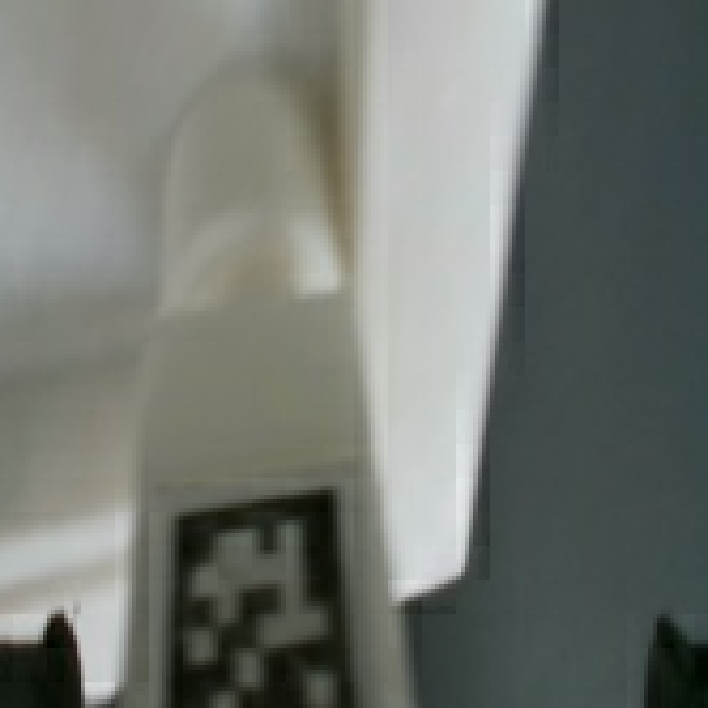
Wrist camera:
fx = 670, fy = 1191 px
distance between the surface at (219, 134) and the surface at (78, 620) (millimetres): 70
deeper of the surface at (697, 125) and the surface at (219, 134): surface at (697, 125)
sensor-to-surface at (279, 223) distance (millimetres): 116
